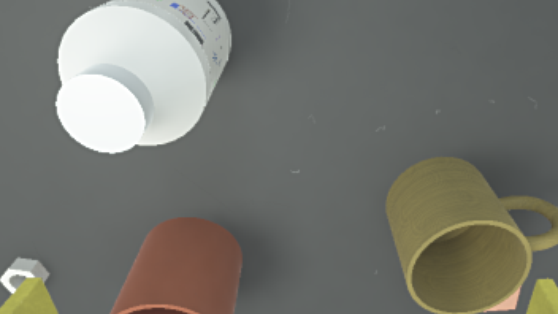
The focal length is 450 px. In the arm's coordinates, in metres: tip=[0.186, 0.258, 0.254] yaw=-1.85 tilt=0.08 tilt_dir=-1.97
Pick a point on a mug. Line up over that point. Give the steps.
Mug: pixel (179, 279)
Going straight down, the gripper lands at: (296, 40)
Offset right in the picture ≈ -0.081 m
Offset up in the picture ≈ -0.129 m
Picture right, in the arm's axes = (cos(yaw), sin(yaw)) = (cos(-1.85), sin(-1.85)) = (-0.276, -0.961)
Picture up, in the arm's axes = (-sin(yaw), cos(yaw)) = (0.961, -0.276)
Move = offset right · picture right + offset up · picture up = -0.081 · (-0.276, -0.961) + (-0.129) · (0.961, -0.276) = (-0.102, 0.113) m
Target = tip + move = (0.186, 0.258) + (-0.102, 0.113) = (0.084, 0.371) m
Distance to move = √((-0.102)² + 0.113²) = 0.152 m
Lined up to begin with (within 0.02 m)? 0.152 ≥ 0.02, so no
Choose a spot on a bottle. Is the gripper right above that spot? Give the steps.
Bottle: pixel (141, 65)
Going straight down, the gripper lands at: (296, 40)
Offset right in the picture ≈ -0.058 m
Offset up in the picture ≈ 0.017 m, after correcting for the viewing angle (in raw pixels, the point is below the landing spot)
Picture right, in the arm's axes = (cos(yaw), sin(yaw)) = (cos(-1.85), sin(-1.85)) = (-0.276, -0.961)
Picture up, in the arm's axes = (-sin(yaw), cos(yaw)) = (0.961, -0.276)
Move = offset right · picture right + offset up · picture up = -0.058 · (-0.276, -0.961) + 0.017 · (0.961, -0.276) = (0.032, 0.051) m
Target = tip + move = (0.186, 0.258) + (0.032, 0.051) = (0.218, 0.309) m
Distance to move = √(0.032² + 0.051²) = 0.060 m
Lined up (within 0.02 m)? 0.060 ≥ 0.02, so no
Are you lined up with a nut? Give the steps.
Nut: pixel (24, 268)
Going straight down, the gripper lands at: (296, 40)
Offset right in the picture ≈ -0.215 m
Offset up in the picture ≈ -0.160 m
Picture right, in the arm's axes = (cos(yaw), sin(yaw)) = (cos(-1.85), sin(-1.85)) = (-0.276, -0.961)
Picture up, in the arm's axes = (-sin(yaw), cos(yaw)) = (0.961, -0.276)
Move = offset right · picture right + offset up · picture up = -0.215 · (-0.276, -0.961) + (-0.160) · (0.961, -0.276) = (-0.094, 0.251) m
Target = tip + move = (0.186, 0.258) + (-0.094, 0.251) = (0.092, 0.509) m
Distance to move = √((-0.094)² + 0.251²) = 0.268 m
Lined up (within 0.02 m)? 0.268 ≥ 0.02, so no
